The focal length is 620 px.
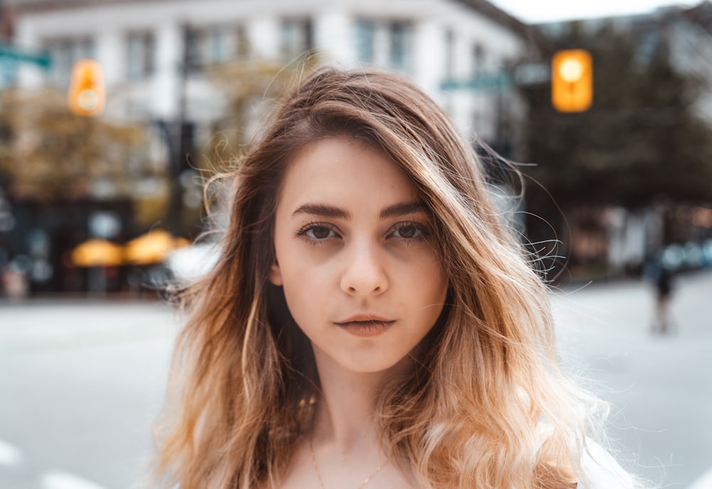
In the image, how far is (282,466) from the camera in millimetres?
1592

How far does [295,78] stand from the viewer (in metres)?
1.84

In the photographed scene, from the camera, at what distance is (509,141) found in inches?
1070

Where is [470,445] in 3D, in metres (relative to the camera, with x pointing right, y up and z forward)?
(0.25, -0.44, 1.36)

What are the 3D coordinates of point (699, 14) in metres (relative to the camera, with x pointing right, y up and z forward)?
(7.92, 5.29, 14.35)

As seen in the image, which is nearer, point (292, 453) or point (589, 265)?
point (292, 453)

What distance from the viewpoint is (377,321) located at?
1348 millimetres

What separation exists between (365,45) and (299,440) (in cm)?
2440

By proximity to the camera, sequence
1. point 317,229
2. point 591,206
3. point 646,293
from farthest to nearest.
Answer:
point 591,206 > point 646,293 > point 317,229

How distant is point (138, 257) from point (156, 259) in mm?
847

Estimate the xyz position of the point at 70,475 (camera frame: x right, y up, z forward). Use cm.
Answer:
(-238, -192, 519)

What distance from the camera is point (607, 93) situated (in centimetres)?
2611

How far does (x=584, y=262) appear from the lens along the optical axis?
3872 cm

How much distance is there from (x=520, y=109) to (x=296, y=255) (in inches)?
1132

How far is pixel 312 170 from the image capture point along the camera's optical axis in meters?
1.41

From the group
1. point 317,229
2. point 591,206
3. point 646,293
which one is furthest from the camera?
point 591,206

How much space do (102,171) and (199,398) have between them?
25.4m

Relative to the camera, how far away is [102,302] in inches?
947

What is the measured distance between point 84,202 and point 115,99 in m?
4.89

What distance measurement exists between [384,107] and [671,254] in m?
41.7

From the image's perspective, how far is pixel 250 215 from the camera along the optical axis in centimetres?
170

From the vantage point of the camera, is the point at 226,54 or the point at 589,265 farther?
the point at 589,265

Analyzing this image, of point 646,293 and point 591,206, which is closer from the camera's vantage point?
point 646,293
